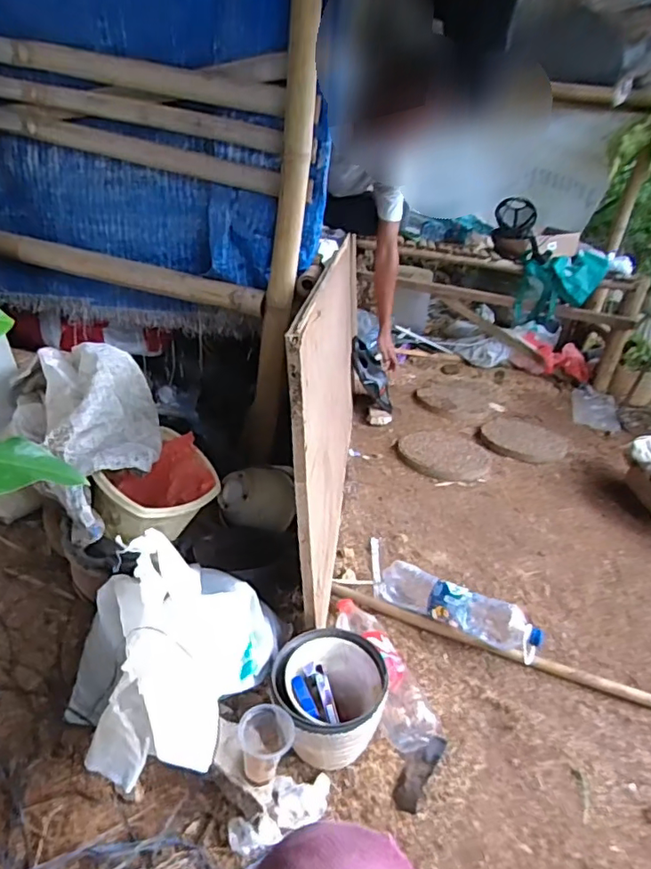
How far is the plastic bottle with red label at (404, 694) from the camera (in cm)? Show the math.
Edge pixels: (337, 601), (421, 749)
Real size ≈ 30.3 cm
Apparent size = √((421 - 337)² + (749 - 601)²) = 170 px
Focal length ≈ 550 px
Depth = focal length × real size / apparent size = 550 × 30.3 / 170 = 98.0 cm
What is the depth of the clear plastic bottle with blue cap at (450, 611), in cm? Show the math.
Edge pixels: (380, 573), (542, 644)
Real size ≈ 35.9 cm
Apparent size = √((542 - 380)² + (644 - 573)²) = 177 px
Depth = focal length × real size / apparent size = 550 × 35.9 / 177 = 111.6 cm
